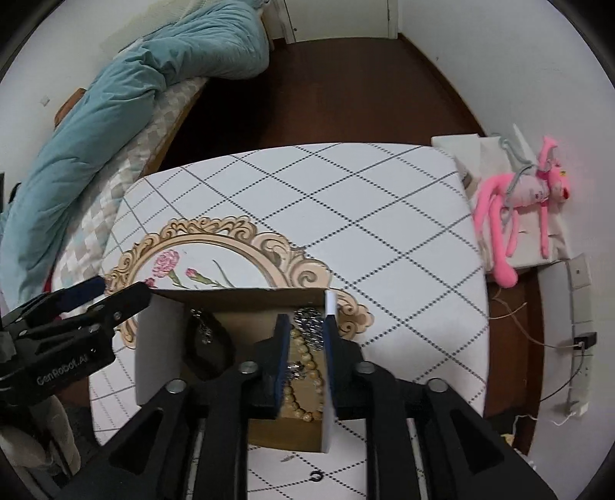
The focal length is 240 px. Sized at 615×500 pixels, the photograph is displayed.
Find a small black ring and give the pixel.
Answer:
(316,478)

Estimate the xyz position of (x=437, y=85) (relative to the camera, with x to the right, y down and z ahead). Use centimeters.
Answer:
(76.4, -102.0, 93.0)

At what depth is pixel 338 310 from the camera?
0.729ft

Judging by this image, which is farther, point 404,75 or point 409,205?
point 404,75

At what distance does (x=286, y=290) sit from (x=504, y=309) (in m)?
0.755

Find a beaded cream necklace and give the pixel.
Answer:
(308, 369)

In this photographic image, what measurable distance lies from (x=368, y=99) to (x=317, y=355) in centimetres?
118.9

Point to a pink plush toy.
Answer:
(515, 200)

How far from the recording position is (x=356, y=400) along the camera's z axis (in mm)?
69

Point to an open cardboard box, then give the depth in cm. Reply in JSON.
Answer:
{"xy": [162, 346], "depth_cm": 20.1}

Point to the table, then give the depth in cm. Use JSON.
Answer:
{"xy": [346, 200], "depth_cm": 25.9}

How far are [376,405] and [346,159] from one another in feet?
0.917

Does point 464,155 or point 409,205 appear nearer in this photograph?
point 409,205

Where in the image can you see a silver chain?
(309, 323)

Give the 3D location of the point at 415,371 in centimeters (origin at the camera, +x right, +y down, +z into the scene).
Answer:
(10.3, 10.4, 19.0)

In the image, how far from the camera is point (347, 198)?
26.0 centimetres

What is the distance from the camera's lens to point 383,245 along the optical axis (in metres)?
0.235

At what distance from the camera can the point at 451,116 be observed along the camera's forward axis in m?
0.838

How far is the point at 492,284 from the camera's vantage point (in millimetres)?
568

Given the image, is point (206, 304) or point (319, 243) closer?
point (206, 304)

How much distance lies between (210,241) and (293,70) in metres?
1.465

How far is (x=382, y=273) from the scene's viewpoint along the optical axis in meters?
0.226

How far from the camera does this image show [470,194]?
332 millimetres
